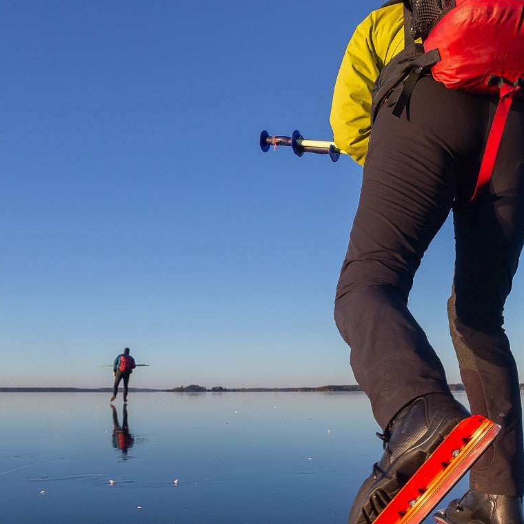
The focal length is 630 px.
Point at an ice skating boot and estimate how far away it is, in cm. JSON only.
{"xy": [403, 454], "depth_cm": 95.0}
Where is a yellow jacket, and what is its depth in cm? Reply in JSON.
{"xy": [364, 76], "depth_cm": 142.1}
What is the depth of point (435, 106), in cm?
118.6
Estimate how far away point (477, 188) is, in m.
1.254
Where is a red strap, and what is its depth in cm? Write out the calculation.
Position in the image: (494, 136)
Edges: (469, 203), (509, 85)
Size in the image = sqrt((509 - 469)**2 + (203 - 85)**2) = 125 px
Physical size ~ 23.8 cm
Distance from the camera = focal length * physical size / size in the image = 630 * 23.8 / 125 = 120.0 cm
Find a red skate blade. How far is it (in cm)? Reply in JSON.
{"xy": [406, 511], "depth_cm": 95.3}
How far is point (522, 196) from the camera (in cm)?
127.1
